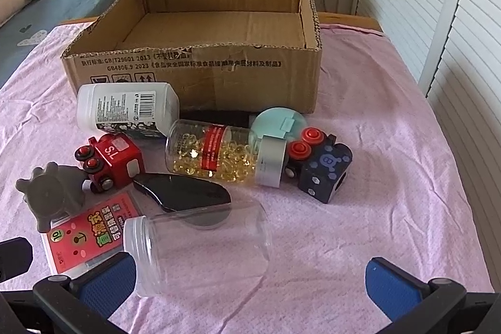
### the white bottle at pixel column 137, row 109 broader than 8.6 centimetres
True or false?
False.

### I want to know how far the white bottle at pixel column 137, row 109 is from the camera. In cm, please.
Its depth is about 27.9 centimetres.

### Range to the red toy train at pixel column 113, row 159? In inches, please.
Somewhere near 10.8 inches.

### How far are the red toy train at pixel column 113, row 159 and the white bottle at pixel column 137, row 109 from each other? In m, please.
Best guess: 0.045 metres.

